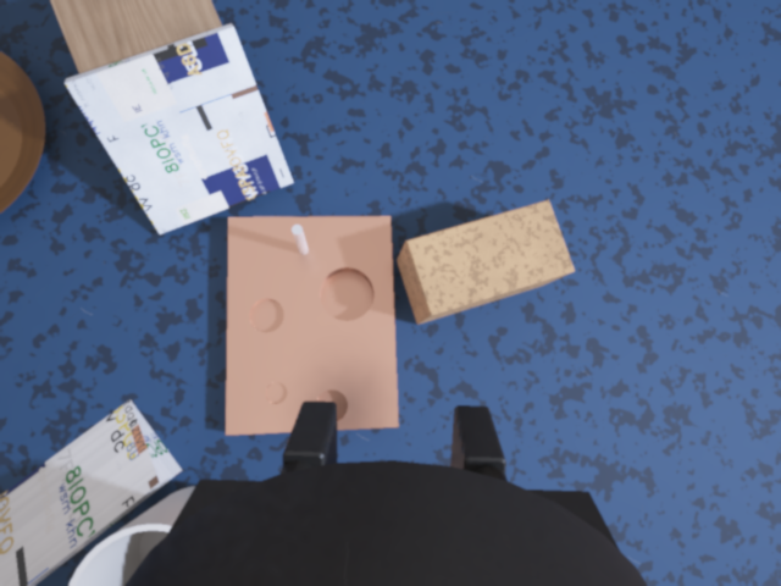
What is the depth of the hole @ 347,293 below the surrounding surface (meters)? 0.014
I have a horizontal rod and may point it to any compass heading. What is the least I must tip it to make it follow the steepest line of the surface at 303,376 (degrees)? 0
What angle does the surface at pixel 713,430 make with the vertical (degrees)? 90
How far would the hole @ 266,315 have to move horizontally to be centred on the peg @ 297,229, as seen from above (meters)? 0.052
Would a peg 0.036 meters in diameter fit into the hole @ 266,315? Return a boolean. False
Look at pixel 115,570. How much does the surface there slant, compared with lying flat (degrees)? 90
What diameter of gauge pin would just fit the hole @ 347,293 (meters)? 0.038
